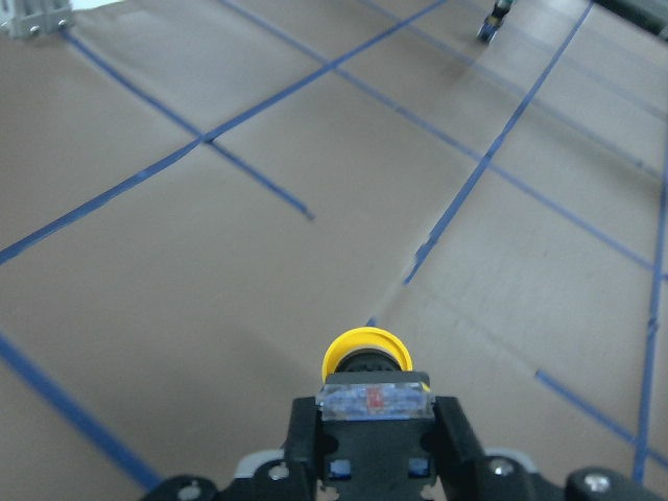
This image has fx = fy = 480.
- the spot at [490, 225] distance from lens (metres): 0.534
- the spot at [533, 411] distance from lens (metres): 0.392
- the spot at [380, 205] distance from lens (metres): 0.501
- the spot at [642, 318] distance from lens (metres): 0.512
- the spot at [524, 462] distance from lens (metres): 0.115
